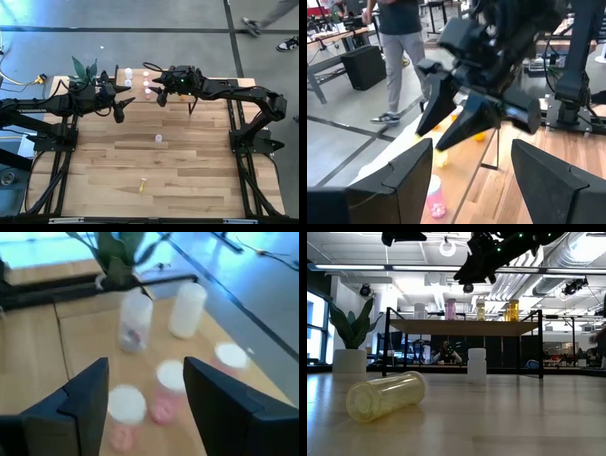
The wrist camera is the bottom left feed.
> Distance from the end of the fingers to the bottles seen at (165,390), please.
Something like 70 millimetres.
